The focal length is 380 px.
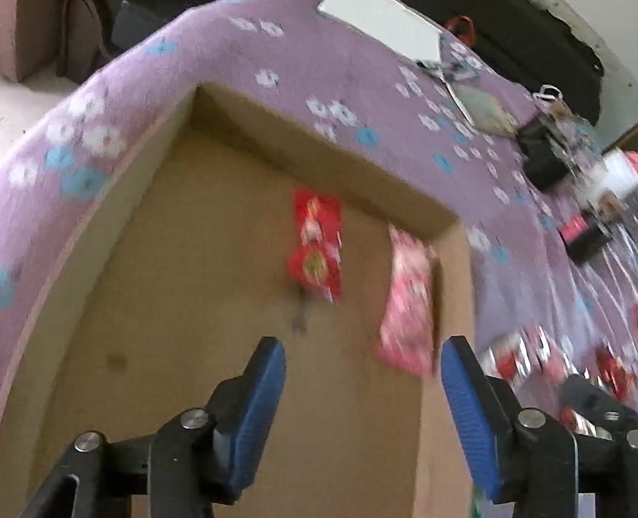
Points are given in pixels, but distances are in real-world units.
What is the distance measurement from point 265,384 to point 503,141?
48.1 centimetres

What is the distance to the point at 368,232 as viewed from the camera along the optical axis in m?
0.253

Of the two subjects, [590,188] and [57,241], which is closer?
[57,241]

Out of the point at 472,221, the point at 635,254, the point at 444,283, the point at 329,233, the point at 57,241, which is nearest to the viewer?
the point at 57,241

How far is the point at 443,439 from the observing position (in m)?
0.186

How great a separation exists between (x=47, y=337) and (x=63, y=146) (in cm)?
11.2

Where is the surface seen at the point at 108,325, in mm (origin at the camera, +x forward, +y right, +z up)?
(155, -98, -31)

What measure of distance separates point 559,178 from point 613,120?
1.595 m

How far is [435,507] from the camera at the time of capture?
0.165 metres

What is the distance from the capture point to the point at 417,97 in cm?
39.1

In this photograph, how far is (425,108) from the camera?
388 mm

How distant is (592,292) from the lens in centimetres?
38.2

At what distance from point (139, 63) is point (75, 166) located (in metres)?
0.103

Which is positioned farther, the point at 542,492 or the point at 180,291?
the point at 180,291

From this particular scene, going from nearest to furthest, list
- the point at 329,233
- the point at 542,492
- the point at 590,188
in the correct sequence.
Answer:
the point at 542,492 < the point at 329,233 < the point at 590,188

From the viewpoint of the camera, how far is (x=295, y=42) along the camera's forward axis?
1.076 feet

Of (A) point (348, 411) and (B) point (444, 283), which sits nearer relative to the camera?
(A) point (348, 411)

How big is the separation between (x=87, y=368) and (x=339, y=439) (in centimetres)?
12.6

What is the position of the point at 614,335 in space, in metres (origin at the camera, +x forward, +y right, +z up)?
(0.367, 0.368, -0.102)

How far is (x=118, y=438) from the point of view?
0.444 ft

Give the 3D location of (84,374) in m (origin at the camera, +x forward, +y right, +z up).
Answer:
(0.140, -0.105, -0.051)

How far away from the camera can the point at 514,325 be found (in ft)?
0.936

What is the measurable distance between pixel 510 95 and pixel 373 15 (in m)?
0.271
